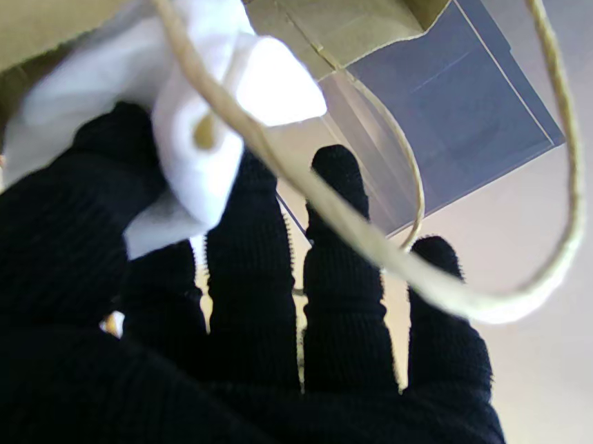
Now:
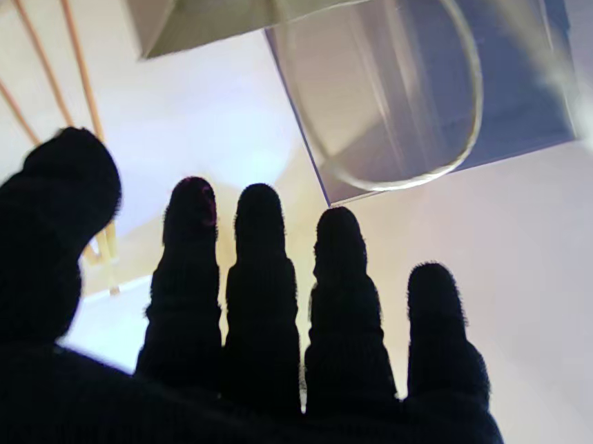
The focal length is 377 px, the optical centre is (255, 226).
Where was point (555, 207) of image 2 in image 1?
[559, 217]
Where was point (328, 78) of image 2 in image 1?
[294, 148]
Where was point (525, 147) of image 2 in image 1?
[507, 166]
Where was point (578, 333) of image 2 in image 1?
out of view
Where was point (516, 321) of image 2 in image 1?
[562, 345]
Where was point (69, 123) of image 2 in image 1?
hidden
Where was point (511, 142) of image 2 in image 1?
[491, 165]
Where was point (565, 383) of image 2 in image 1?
out of view
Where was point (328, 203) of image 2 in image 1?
hidden
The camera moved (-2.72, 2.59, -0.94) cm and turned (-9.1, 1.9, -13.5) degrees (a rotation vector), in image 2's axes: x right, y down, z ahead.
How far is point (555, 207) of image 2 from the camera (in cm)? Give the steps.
Match in image 1: (559, 217)
Lens distortion: small
With the camera's turn undone = (559, 217) rotated by (9.1, -1.9, 13.5) degrees = (540, 227)
Parallax in y = 227 - 207 = 20 px
Pixels from centre = 227 - 226 = 1 px
Depth = (focal length * move down - pixels from centre * move ahead) / parallax = (377 * 2.59 - 1 * (-0.94)) / 20 = (976.43 - (-0.94)) / 20 = 977.37 / 20 = 48.9 cm
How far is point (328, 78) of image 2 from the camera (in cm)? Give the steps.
Match in image 1: (294, 148)
Lens distortion: small
With the camera's turn undone = (294, 148) rotated by (9.1, -1.9, 13.5) degrees = (308, 94)
Parallax in x = 308 - 328 = -20 px
Pixels from centre = 308 - 255 = 53 px
Depth = (focal length * move right - pixels from centre * move ahead) / parallax = (377 * (-2.72) - 53 * (-0.94)) / (-20) = (-1025.44 - (-49.82)) / (-20) = -975.62 / (-20) = 48.8 cm
